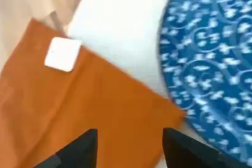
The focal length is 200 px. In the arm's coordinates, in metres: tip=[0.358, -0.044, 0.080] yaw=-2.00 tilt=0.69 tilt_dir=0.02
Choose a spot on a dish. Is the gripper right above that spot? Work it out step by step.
Dish: pixel (236, 82)
Spot straight below the gripper: (152, 144)
Error right in the picture ≈ 0.070 m
Error up in the picture ≈ 0.047 m
Picture right, in the arm's axes = (cos(yaw), sin(yaw)) = (cos(-2.00), sin(-2.00)) = (-0.416, -0.909)
Picture up, in the arm's axes = (-sin(yaw), cos(yaw)) = (0.909, -0.416)
Move = error right × picture right + error up × picture up = 0.070 × (-0.416, -0.909) + 0.047 × (0.909, -0.416) = (0.014, -0.083) m
Goal = tip + move = (0.358, -0.044) + (0.014, -0.083) = (0.372, -0.127) m
Length of the move = √(0.014² + (-0.083)²) = 0.084 m
Lined up (within 0.02 m)? 0.084 ≥ 0.02, so no
